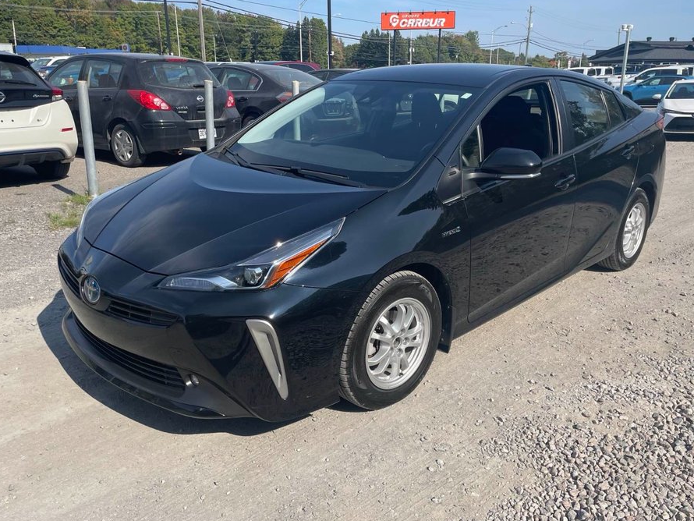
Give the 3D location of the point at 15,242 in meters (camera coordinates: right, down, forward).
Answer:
(-3.08, -0.17, 5.94)

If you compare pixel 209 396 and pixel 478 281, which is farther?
pixel 478 281

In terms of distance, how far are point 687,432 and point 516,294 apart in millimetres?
1240

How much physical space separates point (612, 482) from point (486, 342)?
4.74 ft

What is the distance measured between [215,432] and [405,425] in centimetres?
93

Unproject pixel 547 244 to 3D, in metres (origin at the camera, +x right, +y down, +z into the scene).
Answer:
(1.30, -0.10, 4.08)

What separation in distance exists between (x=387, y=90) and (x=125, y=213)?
180 cm

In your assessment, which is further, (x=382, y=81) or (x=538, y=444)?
(x=382, y=81)

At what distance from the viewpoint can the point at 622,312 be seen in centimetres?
459

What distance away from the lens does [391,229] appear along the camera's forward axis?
3043 mm

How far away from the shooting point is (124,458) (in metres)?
2.88

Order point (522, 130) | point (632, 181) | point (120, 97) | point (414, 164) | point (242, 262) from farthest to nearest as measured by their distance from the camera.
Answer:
point (120, 97) > point (632, 181) > point (522, 130) > point (414, 164) > point (242, 262)

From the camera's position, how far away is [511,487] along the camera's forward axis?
8.87 ft

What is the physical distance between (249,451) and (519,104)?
2.69 metres

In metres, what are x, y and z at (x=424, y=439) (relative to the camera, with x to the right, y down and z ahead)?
(0.37, 0.86, 3.04)

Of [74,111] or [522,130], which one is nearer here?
[522,130]

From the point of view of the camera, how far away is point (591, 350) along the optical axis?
3.99 meters

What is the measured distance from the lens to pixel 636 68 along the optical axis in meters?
46.7

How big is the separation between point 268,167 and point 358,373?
4.52 feet

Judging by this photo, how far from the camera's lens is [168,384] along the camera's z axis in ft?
9.31

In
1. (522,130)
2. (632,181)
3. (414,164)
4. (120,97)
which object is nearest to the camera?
(414,164)

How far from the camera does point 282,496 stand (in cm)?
266

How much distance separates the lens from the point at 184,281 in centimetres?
273
